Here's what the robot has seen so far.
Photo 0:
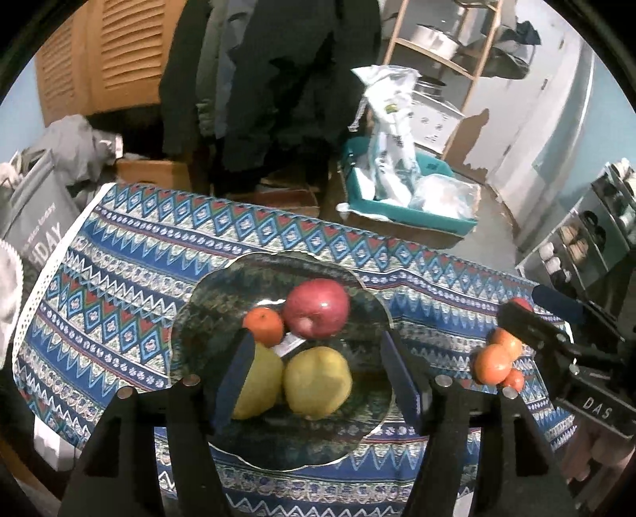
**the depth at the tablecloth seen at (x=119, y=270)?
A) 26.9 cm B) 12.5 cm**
A) 26.9 cm

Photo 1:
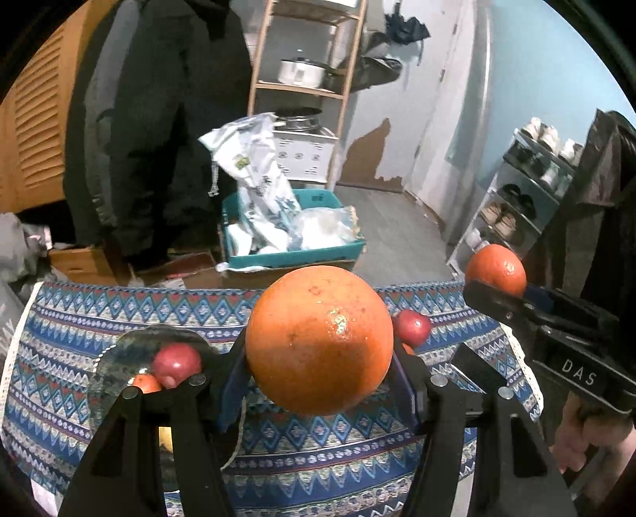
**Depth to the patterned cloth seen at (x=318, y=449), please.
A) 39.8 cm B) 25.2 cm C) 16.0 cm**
B) 25.2 cm

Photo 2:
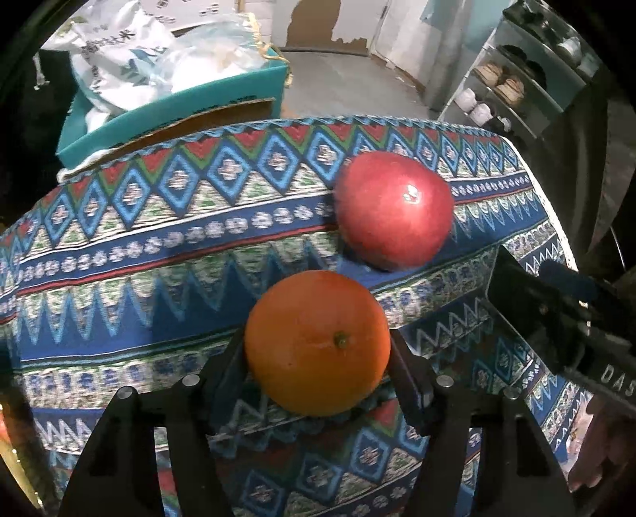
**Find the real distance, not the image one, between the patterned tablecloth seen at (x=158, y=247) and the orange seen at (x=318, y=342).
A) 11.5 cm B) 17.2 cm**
A) 11.5 cm

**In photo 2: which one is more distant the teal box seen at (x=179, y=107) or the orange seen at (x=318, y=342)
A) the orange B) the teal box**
B) the teal box

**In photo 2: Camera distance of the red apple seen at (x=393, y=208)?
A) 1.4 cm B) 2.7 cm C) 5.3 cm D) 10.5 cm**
D) 10.5 cm

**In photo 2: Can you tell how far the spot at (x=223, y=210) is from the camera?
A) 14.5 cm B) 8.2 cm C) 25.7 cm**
A) 14.5 cm

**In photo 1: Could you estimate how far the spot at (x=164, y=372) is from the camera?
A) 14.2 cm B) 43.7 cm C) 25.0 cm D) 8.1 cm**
C) 25.0 cm

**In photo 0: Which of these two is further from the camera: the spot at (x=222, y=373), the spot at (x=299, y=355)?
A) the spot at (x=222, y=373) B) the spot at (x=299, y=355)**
B) the spot at (x=299, y=355)

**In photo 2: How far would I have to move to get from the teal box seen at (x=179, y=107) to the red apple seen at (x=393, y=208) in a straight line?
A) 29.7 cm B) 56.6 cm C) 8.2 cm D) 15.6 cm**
A) 29.7 cm

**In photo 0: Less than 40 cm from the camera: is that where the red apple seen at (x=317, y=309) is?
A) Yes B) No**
A) Yes

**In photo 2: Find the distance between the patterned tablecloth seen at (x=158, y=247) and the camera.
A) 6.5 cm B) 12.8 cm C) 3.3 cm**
B) 12.8 cm

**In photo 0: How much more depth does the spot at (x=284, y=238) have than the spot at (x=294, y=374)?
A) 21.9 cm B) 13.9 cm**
B) 13.9 cm

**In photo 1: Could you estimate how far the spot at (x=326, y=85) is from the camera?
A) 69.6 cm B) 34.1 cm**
A) 69.6 cm

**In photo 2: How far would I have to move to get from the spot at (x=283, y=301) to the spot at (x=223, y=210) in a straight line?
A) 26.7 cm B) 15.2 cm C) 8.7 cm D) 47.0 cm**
C) 8.7 cm

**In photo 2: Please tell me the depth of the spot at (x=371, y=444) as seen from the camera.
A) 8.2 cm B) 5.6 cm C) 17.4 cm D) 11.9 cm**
D) 11.9 cm

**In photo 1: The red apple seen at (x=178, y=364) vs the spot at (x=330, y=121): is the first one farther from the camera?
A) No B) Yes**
A) No

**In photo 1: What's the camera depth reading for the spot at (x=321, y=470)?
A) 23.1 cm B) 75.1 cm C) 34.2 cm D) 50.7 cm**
A) 23.1 cm

